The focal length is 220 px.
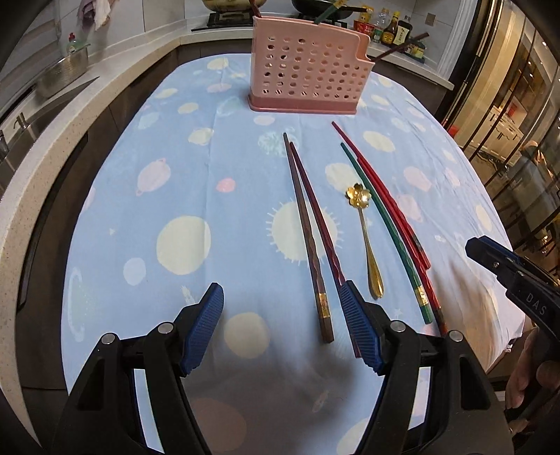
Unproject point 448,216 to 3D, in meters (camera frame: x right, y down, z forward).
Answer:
(0.230, -0.015, 0.230)

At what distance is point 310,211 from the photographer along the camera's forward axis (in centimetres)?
20.2

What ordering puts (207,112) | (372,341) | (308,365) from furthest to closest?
1. (207,112)
2. (308,365)
3. (372,341)

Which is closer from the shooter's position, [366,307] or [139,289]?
[366,307]

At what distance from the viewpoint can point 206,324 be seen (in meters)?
0.090

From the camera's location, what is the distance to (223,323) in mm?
144

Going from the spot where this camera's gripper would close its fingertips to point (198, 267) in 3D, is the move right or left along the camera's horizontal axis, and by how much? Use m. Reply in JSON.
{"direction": "left", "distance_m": 0.066}

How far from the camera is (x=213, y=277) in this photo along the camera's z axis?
161 millimetres

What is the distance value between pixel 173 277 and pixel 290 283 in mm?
95

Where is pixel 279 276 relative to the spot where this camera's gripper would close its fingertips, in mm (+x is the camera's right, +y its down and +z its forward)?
(0, 4, 38)

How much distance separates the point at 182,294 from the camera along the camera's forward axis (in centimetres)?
15.0

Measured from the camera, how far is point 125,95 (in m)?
0.322

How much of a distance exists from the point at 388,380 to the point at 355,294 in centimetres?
5.6

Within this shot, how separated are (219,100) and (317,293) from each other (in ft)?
1.030

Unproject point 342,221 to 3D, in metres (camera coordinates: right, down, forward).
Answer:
(0.060, -0.006, 0.203)

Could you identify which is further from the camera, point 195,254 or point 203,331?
point 195,254

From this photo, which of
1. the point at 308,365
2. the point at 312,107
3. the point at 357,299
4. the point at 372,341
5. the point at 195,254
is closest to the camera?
the point at 372,341

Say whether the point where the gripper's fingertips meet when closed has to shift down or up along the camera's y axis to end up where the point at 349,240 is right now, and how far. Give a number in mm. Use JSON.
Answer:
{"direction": "up", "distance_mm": 22}

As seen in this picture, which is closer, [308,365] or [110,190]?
[308,365]

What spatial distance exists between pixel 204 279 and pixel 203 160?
134 mm

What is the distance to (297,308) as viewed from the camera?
15.7 cm

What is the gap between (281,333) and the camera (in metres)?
0.145

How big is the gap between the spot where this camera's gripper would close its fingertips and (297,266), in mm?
46

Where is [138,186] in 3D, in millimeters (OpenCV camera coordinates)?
(-156, -44, 196)

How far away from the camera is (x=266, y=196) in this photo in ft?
0.676

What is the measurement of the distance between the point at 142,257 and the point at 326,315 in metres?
0.161

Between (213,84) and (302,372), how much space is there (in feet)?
1.464
